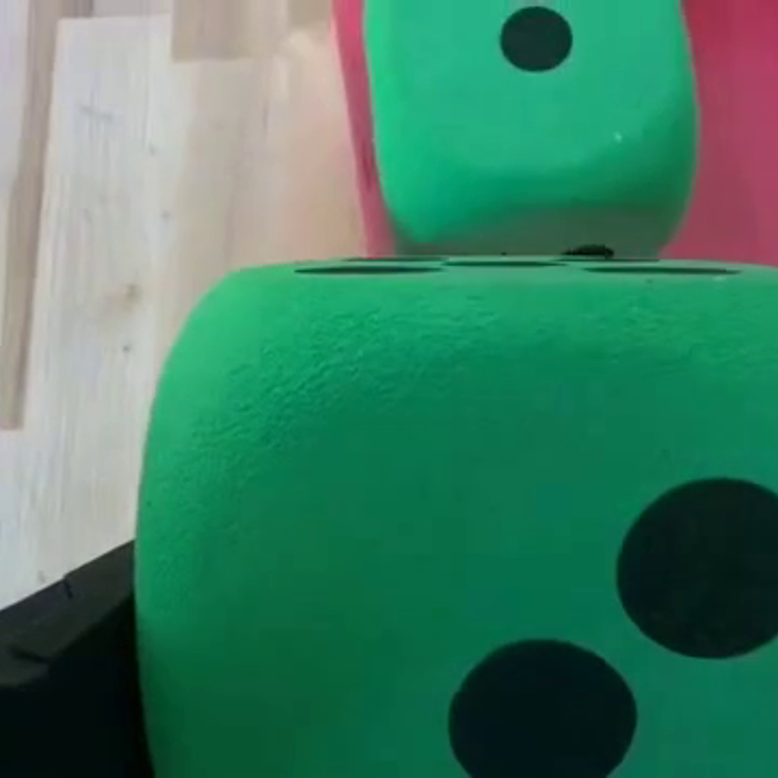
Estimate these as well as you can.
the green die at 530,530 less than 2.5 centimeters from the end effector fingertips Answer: nope
